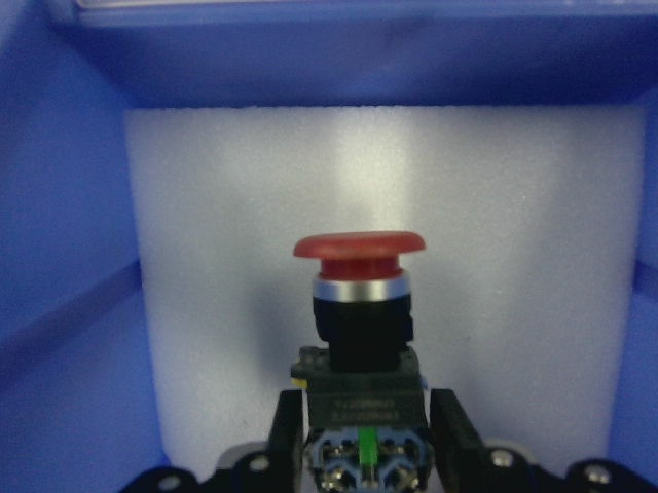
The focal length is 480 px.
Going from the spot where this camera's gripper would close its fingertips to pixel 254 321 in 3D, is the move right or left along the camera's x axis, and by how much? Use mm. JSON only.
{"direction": "left", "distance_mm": 40}

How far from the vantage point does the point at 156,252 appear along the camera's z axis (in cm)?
17.4

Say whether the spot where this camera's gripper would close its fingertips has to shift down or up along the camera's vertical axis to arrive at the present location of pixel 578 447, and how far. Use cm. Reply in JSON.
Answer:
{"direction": "down", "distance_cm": 2.0}

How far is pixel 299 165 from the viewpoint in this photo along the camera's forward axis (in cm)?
16.5

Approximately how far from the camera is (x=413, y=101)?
158 mm

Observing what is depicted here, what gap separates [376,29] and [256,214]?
7.5 cm

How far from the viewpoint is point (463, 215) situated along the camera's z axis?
0.544ft

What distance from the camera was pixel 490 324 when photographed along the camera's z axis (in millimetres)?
174

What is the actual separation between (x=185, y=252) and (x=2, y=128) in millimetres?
76

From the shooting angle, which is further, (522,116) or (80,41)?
(522,116)

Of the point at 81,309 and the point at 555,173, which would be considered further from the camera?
the point at 555,173

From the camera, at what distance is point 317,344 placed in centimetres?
18.0

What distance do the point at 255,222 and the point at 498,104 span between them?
91 millimetres

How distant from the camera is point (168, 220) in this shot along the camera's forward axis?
0.561ft

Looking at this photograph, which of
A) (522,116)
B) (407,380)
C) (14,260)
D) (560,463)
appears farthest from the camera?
(560,463)

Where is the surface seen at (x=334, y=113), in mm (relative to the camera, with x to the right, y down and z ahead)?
(1, -45, 161)

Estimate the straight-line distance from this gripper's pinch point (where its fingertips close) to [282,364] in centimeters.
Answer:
4.0

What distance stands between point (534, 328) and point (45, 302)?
0.157 meters

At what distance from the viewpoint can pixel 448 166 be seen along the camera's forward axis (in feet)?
0.533

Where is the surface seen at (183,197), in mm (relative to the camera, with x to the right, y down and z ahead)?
(-52, -17, 169)

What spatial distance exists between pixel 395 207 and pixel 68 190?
101 millimetres

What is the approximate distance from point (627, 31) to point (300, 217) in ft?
0.357

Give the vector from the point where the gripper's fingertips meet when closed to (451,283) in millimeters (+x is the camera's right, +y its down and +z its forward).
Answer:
(32, -44, 12)

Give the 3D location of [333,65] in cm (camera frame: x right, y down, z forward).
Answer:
(0.1, -5.3, 13.9)

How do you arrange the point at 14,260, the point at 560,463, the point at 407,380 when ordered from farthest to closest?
the point at 560,463 → the point at 407,380 → the point at 14,260

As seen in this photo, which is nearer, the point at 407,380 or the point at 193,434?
the point at 407,380

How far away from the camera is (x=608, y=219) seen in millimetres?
163
